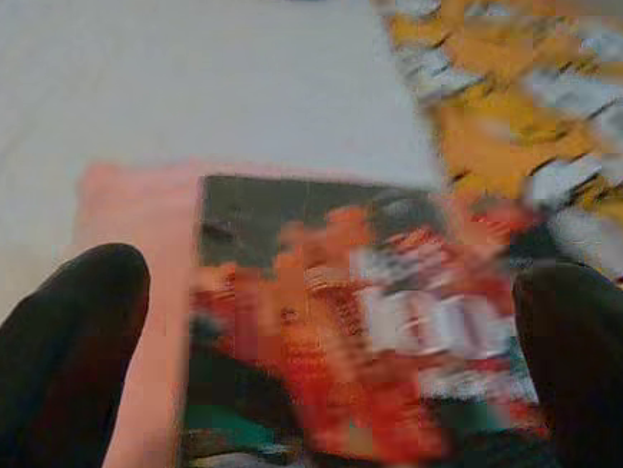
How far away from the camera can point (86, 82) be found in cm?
58.2

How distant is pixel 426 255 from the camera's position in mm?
215

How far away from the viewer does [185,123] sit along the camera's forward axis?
21.52 inches

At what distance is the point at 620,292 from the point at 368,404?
9.4 cm

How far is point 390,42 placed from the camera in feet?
2.604

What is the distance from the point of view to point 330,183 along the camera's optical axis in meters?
0.246

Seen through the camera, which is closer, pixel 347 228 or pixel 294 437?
pixel 294 437

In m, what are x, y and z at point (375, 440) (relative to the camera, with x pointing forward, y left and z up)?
(0.159, -0.017, -0.056)

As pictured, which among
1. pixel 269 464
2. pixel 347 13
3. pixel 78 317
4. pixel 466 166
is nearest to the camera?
pixel 78 317

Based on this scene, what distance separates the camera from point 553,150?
1.921 feet

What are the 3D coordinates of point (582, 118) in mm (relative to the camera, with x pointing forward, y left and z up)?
(665, -303, 130)

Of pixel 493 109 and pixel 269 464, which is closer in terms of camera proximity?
pixel 269 464

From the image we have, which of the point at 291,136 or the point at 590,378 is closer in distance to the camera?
the point at 590,378

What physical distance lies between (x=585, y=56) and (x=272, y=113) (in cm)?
51.6

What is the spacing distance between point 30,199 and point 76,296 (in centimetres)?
38.9

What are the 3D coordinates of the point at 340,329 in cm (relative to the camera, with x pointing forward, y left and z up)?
(18.5, -0.9, -3.0)

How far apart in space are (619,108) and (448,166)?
1.015 feet

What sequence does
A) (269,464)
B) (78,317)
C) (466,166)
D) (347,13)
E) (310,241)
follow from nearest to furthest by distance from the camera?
1. (78,317)
2. (269,464)
3. (310,241)
4. (466,166)
5. (347,13)

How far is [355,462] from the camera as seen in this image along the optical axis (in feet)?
0.505

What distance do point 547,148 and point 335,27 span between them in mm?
357

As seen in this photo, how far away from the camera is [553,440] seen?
0.306ft

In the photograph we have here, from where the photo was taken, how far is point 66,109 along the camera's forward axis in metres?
0.534

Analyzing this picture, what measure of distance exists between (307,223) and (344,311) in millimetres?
46
